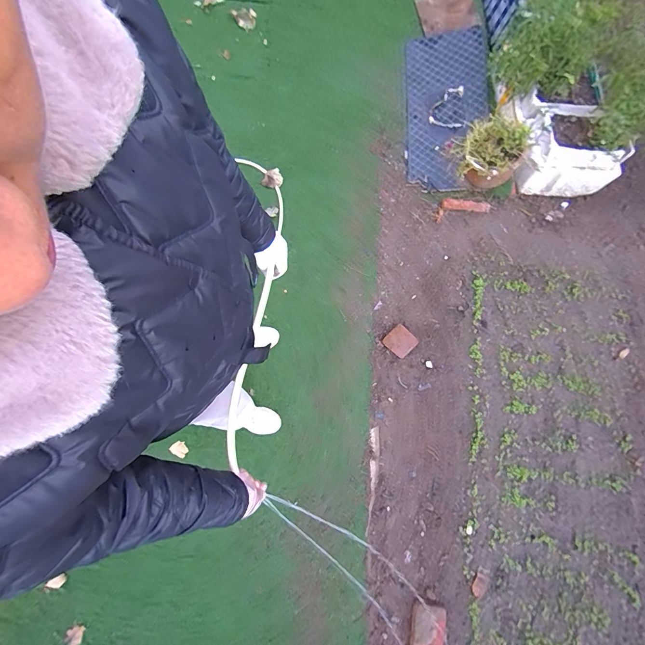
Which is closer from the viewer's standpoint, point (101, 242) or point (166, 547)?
point (101, 242)

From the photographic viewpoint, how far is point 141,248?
0.23 m

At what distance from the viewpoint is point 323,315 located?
149.1cm

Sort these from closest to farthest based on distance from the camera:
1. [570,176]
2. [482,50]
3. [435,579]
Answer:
[435,579]
[570,176]
[482,50]

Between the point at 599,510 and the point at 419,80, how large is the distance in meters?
2.19

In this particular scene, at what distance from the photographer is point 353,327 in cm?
148.6

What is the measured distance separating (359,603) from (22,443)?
151.0cm

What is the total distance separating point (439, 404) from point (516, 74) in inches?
59.66

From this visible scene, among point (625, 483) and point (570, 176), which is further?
point (570, 176)

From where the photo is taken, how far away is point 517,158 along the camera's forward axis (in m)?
1.43

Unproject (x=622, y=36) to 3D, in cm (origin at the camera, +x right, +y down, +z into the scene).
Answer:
(115.2, -109.8, 128.5)

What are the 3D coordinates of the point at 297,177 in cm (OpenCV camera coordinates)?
(-12.1, -70.9, 163.0)

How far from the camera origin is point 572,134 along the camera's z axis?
4.882 feet

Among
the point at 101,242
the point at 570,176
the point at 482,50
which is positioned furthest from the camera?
the point at 482,50

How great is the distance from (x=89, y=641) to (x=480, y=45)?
3.03 meters

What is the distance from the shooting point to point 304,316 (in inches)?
58.39

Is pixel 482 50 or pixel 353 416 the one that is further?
pixel 482 50

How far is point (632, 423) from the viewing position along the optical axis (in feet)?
4.67

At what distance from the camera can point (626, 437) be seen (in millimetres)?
1414

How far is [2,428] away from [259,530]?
54.09 inches

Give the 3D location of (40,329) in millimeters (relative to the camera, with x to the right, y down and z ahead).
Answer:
(-125, 3, 148)

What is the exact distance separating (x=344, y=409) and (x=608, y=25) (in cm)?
179.1

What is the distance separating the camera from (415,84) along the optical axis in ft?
5.89
